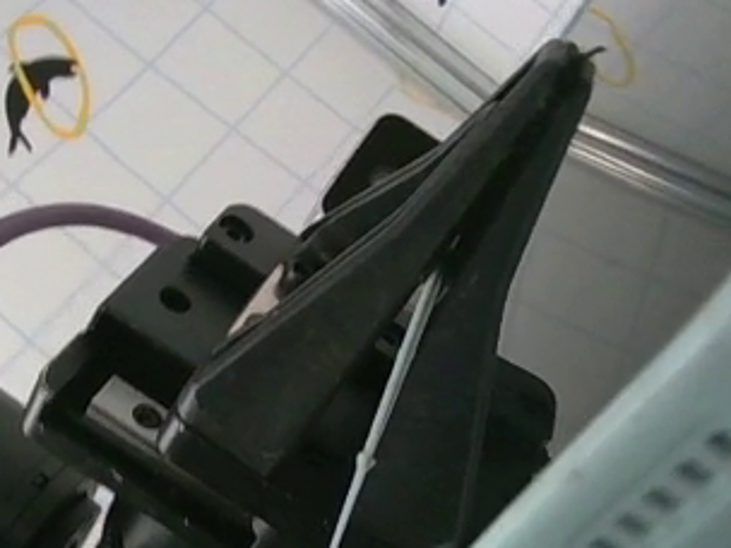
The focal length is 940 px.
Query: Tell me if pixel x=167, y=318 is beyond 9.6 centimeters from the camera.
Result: Yes
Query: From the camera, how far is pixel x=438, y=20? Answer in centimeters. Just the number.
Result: 82.8
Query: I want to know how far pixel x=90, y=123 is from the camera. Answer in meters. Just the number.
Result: 0.775
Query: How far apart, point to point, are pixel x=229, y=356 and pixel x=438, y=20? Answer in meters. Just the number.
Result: 0.718
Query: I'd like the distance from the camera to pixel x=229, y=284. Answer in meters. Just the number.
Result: 0.196
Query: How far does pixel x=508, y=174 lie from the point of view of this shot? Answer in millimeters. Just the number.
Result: 145
